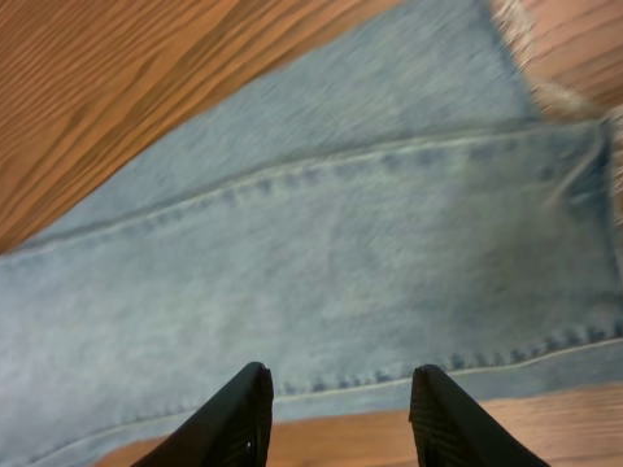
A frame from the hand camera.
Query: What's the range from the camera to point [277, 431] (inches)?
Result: Around 11.9 inches.
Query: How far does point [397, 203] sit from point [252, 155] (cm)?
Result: Around 8.8 centimetres.
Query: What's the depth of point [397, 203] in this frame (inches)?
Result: Around 8.4 inches.
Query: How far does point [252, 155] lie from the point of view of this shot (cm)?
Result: Around 24.2 centimetres.
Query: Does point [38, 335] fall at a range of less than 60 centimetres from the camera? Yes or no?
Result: Yes.
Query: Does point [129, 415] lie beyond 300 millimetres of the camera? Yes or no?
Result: Yes.
